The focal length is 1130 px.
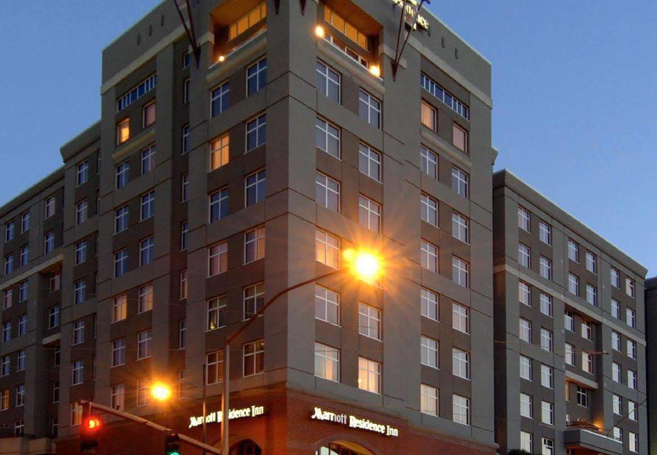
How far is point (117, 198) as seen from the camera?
69.0m

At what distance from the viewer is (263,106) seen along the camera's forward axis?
5695 centimetres

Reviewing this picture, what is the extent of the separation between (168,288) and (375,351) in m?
12.4

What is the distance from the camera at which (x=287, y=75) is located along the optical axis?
182 ft

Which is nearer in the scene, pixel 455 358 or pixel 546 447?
pixel 455 358

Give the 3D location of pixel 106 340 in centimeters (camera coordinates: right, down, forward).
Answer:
(-1326, 672, 6754)

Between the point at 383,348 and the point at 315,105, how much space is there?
13.1 metres

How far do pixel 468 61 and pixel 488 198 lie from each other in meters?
8.85

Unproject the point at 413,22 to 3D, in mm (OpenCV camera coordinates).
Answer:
(4826, -11650, 64197)

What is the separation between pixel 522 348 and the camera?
250ft

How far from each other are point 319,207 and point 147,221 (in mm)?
13737

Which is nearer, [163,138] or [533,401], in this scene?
[163,138]

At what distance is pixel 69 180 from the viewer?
77.4 m

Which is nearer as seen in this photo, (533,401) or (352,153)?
(352,153)

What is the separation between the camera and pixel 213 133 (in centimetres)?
6062

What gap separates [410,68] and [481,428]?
2167 cm

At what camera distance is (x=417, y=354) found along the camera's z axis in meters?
61.6

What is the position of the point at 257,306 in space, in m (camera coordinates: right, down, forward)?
(-3.48, 3.86, 55.27)

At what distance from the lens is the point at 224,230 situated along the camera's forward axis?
58327 mm

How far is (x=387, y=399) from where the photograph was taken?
58.1 m

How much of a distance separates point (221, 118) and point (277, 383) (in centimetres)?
1559
